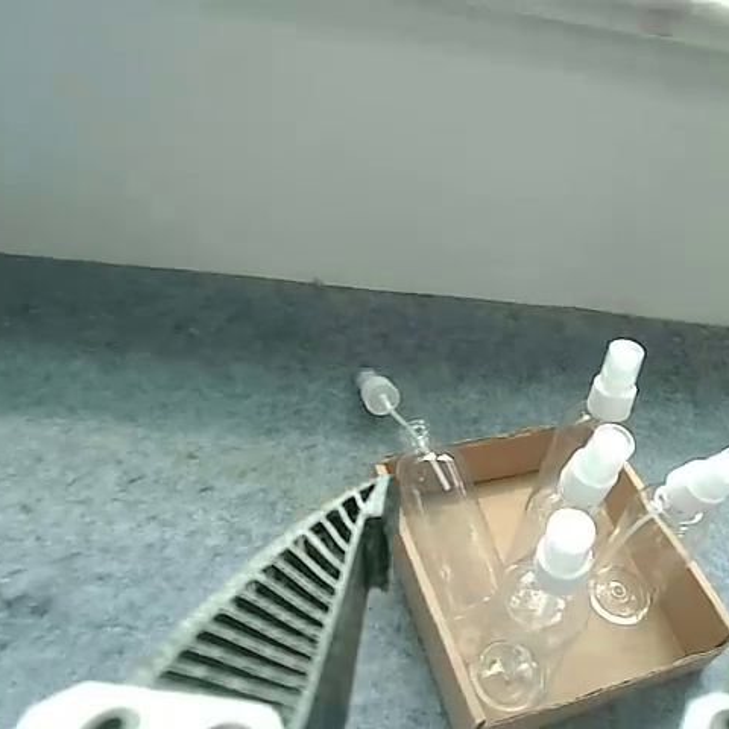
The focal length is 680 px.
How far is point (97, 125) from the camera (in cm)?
45.8
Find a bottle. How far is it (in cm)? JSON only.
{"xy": [640, 561], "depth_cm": 37.8}
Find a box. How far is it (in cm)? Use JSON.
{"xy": [612, 659], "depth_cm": 37.1}
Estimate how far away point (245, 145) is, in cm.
47.7
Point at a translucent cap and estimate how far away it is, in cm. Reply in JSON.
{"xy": [378, 394], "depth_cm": 44.8}
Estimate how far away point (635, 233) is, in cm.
55.8
